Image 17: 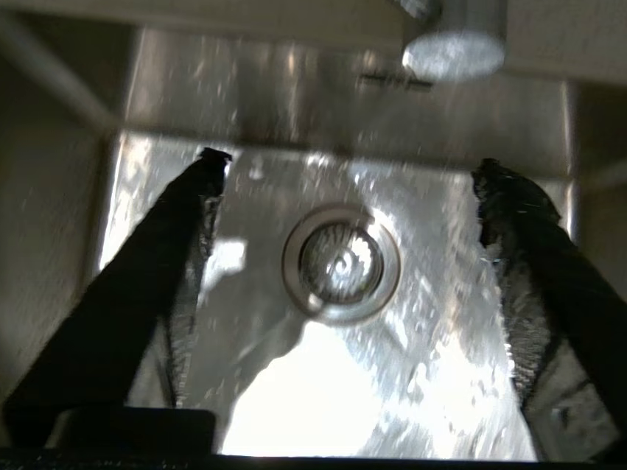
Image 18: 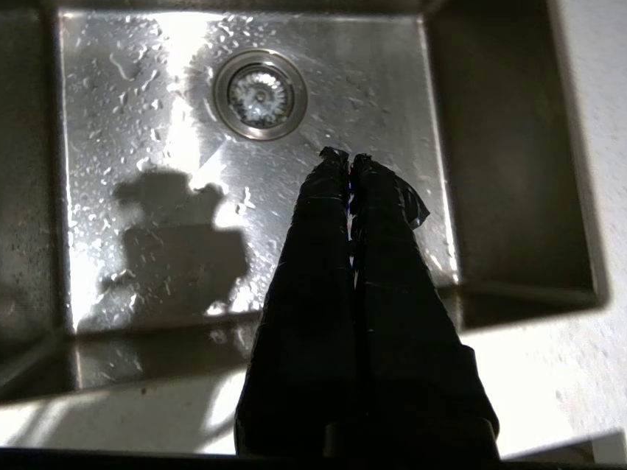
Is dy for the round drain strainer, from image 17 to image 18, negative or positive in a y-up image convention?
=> positive
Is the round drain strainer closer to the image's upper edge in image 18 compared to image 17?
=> yes
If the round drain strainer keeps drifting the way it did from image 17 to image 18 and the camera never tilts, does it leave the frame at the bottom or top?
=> top
